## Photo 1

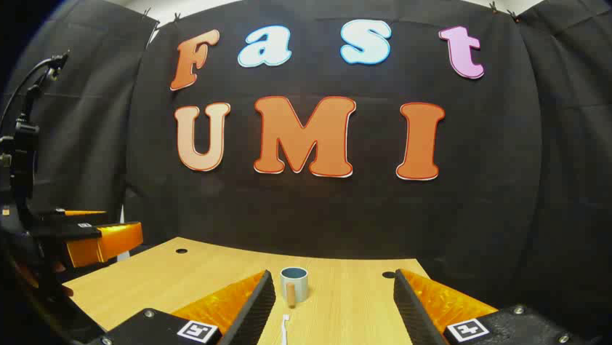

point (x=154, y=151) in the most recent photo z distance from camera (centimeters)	92.0
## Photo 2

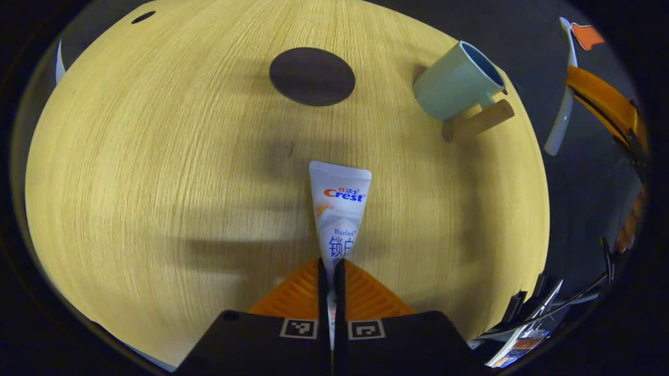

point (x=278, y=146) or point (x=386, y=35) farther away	point (x=386, y=35)
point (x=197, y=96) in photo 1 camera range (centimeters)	85.4
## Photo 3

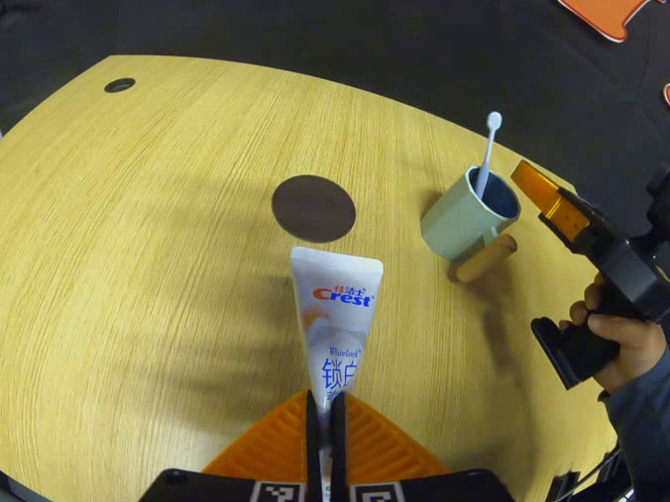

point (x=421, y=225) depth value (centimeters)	36.2
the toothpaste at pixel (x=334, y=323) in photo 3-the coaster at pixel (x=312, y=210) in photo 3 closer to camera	toothpaste
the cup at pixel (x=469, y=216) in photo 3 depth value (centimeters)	29.6
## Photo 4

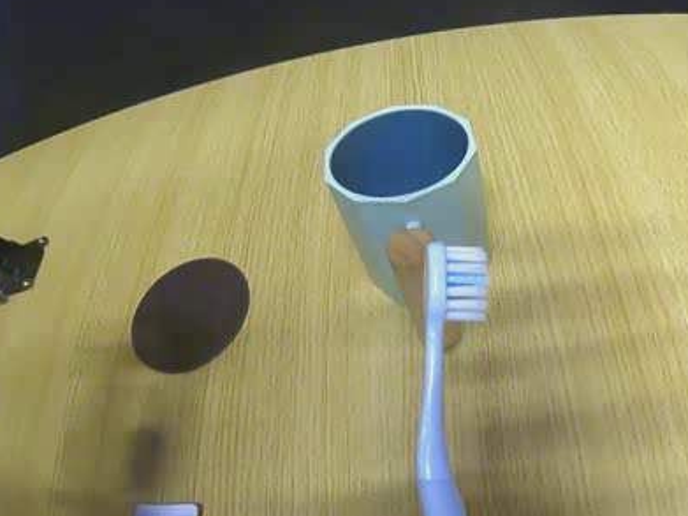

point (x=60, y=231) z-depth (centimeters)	48.3
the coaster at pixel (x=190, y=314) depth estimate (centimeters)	36.3
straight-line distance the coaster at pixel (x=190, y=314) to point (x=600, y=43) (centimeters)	43.5
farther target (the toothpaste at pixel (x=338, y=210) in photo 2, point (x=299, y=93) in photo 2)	point (x=299, y=93) in photo 2
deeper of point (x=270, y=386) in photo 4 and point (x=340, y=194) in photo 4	point (x=270, y=386) in photo 4
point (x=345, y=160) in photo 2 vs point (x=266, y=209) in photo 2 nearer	point (x=266, y=209) in photo 2
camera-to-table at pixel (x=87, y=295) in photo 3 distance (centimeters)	20.3
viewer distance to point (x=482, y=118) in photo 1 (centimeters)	61.7
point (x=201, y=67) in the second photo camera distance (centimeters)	14.7
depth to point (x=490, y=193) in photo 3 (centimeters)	32.6
